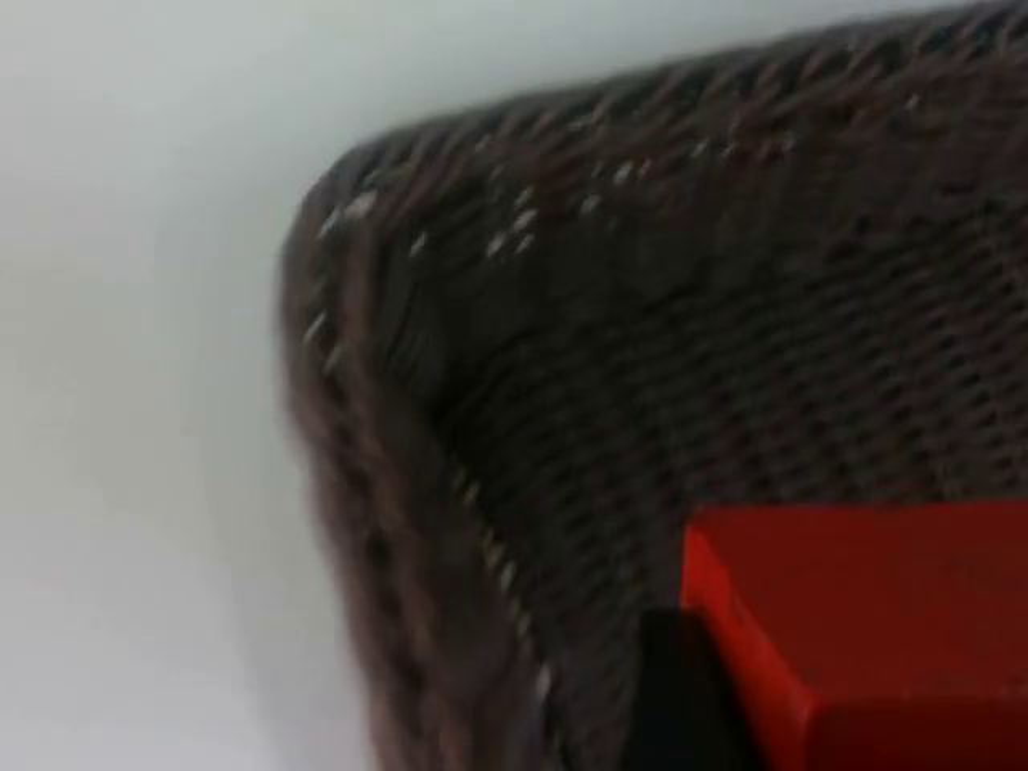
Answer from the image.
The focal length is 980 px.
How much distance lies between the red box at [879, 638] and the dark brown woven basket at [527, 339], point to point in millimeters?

154

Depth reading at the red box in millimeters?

94

